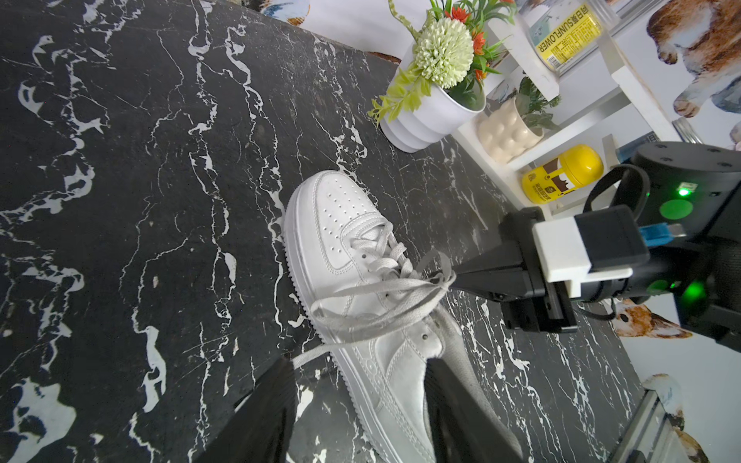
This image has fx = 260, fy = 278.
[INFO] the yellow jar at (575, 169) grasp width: 2.6 inches
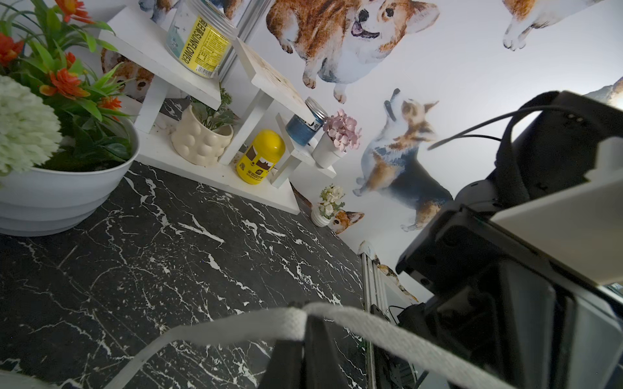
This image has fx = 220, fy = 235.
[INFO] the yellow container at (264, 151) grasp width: 2.6 inches
